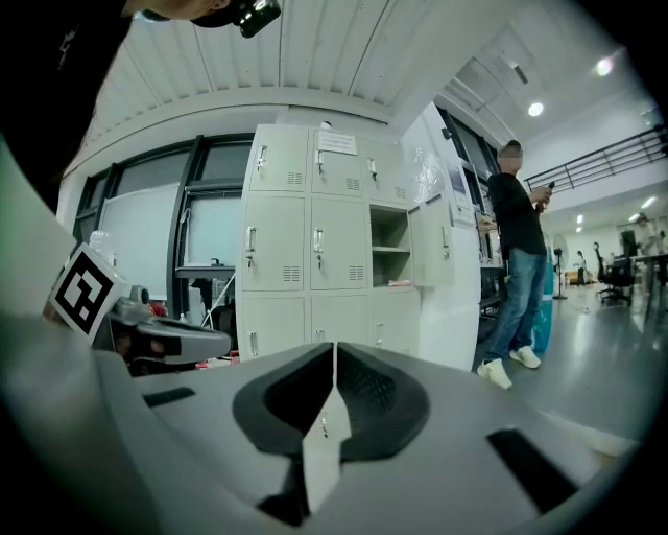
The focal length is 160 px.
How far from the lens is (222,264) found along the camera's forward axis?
4.049ft

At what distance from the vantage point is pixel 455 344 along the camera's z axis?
0.786 m

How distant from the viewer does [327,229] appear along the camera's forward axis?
0.702 meters

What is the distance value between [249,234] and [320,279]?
36.4 centimetres

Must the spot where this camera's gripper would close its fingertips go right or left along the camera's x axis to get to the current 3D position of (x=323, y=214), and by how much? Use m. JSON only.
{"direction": "left", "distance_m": 0.044}

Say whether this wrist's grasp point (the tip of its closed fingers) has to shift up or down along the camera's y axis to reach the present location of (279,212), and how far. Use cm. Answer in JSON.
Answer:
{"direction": "up", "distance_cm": 28.5}

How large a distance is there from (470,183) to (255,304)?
3.344 metres

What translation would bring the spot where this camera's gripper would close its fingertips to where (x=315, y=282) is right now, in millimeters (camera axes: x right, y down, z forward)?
(-73, 23, 566)

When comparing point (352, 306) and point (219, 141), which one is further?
point (219, 141)

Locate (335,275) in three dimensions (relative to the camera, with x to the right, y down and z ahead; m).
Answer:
(0.006, 0.046, 0.694)

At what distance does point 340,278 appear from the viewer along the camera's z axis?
0.699 meters

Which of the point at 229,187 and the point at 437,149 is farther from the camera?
the point at 437,149

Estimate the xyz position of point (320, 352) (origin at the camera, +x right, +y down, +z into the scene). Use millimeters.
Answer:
(-9, 58, 96)

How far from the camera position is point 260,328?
603mm

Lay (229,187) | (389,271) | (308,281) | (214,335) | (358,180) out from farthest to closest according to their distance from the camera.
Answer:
1. (229,187)
2. (389,271)
3. (358,180)
4. (308,281)
5. (214,335)

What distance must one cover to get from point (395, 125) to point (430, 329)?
2028 mm

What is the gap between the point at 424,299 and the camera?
77.8 centimetres

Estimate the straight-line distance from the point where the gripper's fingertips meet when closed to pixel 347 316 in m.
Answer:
0.616

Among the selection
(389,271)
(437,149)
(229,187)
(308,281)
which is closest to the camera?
(308,281)

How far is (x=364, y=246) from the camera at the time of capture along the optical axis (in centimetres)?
73.8

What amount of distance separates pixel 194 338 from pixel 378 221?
1110 millimetres

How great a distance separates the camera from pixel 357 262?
2.371 ft

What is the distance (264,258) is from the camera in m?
0.630

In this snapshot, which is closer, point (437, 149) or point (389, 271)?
point (389, 271)

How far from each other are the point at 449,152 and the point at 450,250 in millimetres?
2152

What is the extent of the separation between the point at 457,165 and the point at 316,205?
2287 mm

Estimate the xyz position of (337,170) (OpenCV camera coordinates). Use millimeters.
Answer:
(17, -482, 736)
